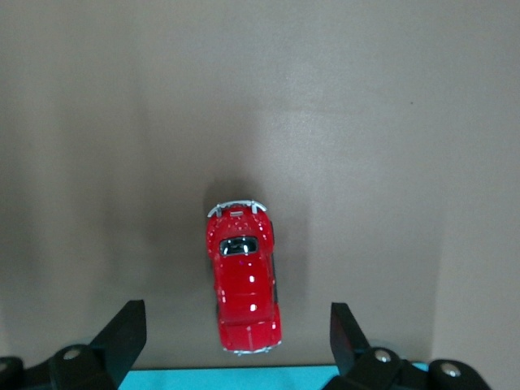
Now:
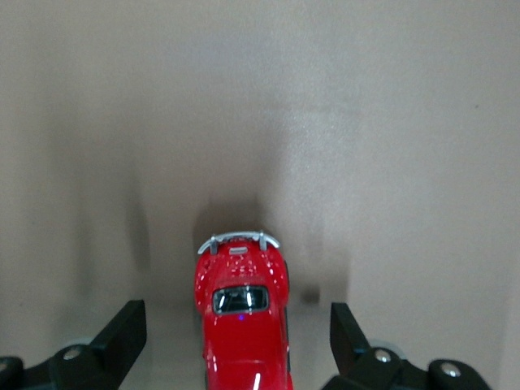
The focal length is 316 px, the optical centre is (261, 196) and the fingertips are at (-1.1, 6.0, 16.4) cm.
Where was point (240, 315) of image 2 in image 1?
[239, 259]
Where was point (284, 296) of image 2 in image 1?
[270, 245]
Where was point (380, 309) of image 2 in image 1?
[343, 257]
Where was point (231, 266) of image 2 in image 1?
[232, 224]
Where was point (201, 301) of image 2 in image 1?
[211, 249]
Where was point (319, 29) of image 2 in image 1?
[291, 50]
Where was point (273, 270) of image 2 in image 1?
[262, 227]
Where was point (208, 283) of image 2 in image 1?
[215, 236]
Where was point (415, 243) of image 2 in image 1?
[368, 206]
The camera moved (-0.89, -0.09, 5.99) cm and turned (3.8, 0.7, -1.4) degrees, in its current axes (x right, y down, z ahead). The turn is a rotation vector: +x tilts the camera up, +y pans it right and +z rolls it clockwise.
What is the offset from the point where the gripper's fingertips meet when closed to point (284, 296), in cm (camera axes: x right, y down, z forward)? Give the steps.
Match in image 1: (270, 245)
Lens distortion: small
With the camera's turn undone = (270, 245) rotated by (-3.8, -0.7, 1.4) degrees = (265, 267)
Shift in y = 267 - 296 = -29 px
Pixels from centre = 267 - 196 = 71 px
Depth = (focal length * move down - pixels from centre * move ahead) / shift = (316 * (-0.09) - 71 * 5.99) / (-29) = (-28.44 - 425.29) / (-29) = -453.73 / (-29) = 15.6 cm
Right of the camera = (x - centre x) * depth / focal length = (284 - 261) * 15.6 / 316 = 1.1 cm
Down from the camera = (y - centre y) * depth / focal length = (296 - 196) * 15.6 / 316 = 4.9 cm
Offset = (right, down, depth) - fingertips = (1.1, 4.9, 15.6) - (-1.1, 6.0, 16.4) = (2.2, -1.1, -0.8) cm
Is that point where the fingertips would close? maybe
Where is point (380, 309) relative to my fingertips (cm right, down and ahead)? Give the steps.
Match in image 1: (343, 257)
Lens distortion: small
With the camera's turn undone = (343, 257) rotated by (-3.8, -0.7, 1.4) degrees = (338, 281)
Shift in x = 338 - 380 = -42 px
Pixels from centre = 338 - 261 = 77 px
Depth = (focal length * move right - pixels from centre * move ahead) / shift = (316 * (-0.89) - 77 * 5.99) / (-42) = (-281.24 - 461.23) / (-42) = -742.47 / (-42) = 17.7 cm
Right of the camera = (x - centre x) * depth / focal length = (380 - 261) * 17.7 / 316 = 6.7 cm
Down from the camera = (y - centre y) * depth / focal length = (309 - 196) * 17.7 / 316 = 6.3 cm
Offset = (right, down, depth) - fingertips = (6.7, 6.3, 17.7) - (-1.1, 6.0, 16.4) = (7.8, 0.3, 1.3) cm
Is that point where the fingertips would close? no
